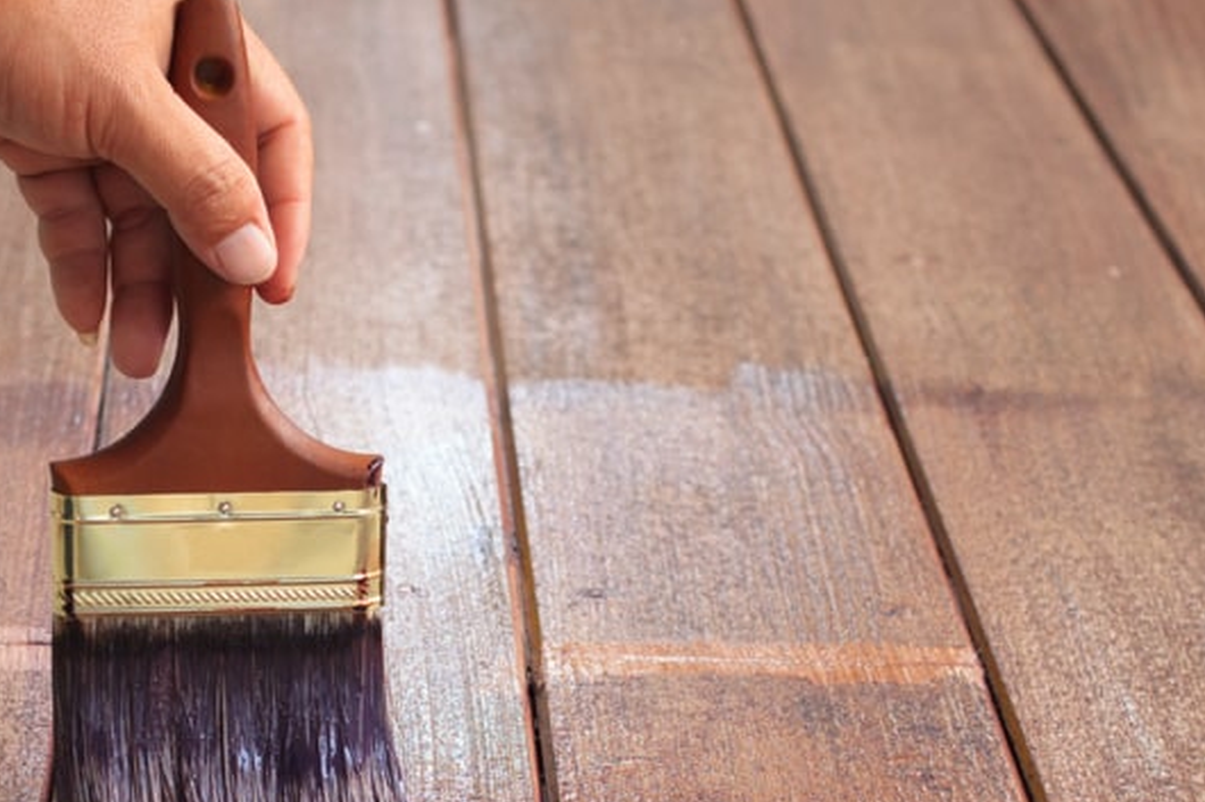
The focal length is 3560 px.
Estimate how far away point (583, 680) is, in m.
1.156
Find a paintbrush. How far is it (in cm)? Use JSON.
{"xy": [217, 582], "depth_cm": 106.2}
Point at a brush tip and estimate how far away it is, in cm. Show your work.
Pixel: (226, 730)
Endpoints: (57, 725), (389, 734)
Size in the image = sqrt((389 - 57)^2 + (734 - 725)^2) = 332 px
True size: about 10.0 cm
Depth = focal length * true size / size in the image = 3560 * 10.0 / 332 = 107.2 cm
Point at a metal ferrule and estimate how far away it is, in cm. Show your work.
Pixel: (217, 553)
Endpoints: (53, 557), (383, 548)
Size in the image = sqrt((383 - 53)^2 + (557 - 548)^2) = 330 px
True size: about 9.8 cm
Depth = focal length * true size / size in the image = 3560 * 9.8 / 330 = 105.7 cm
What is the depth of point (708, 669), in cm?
116.5
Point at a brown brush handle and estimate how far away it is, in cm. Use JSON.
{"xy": [212, 332], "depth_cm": 105.8}
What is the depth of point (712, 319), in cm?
139.1
